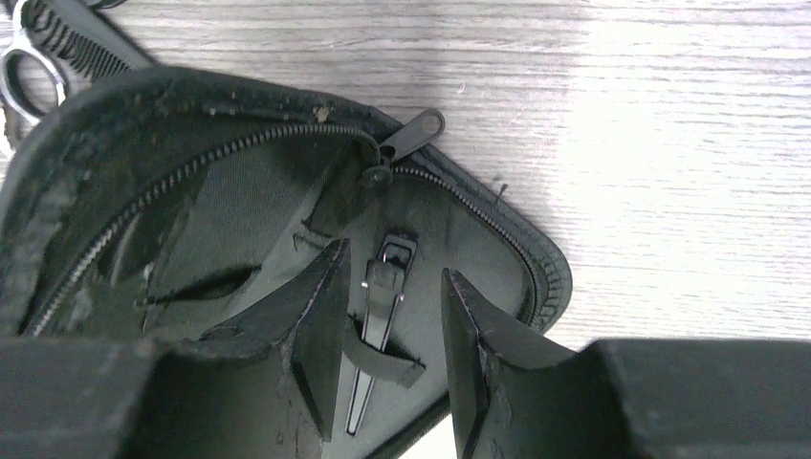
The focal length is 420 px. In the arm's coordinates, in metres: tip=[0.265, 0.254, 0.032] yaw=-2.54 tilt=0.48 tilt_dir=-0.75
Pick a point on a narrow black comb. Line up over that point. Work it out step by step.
Narrow black comb: at (72, 32)
Going straight down, the gripper lands at: (403, 263)
Gap right in the image ~ -0.113 m
Gap up in the image ~ 0.081 m
Image right, in the arm's axes = (cos(yaw), sin(yaw)) = (cos(-2.54), sin(-2.54)) = (-0.824, -0.566)
Image up, in the arm's axes = (-sin(yaw), cos(yaw)) = (0.566, -0.824)
Move = gap right * image right + gap up * image up = -0.113 * (-0.824, -0.566) + 0.081 * (0.566, -0.824) = (0.139, -0.003) m
New position = tip + move = (0.265, 0.254) + (0.139, -0.003) = (0.404, 0.251) m
Length of the move = sqrt(0.139**2 + (-0.003)**2) = 0.139 m
Lined up before moving (within 0.02 m)? 0.139 >= 0.02, so no
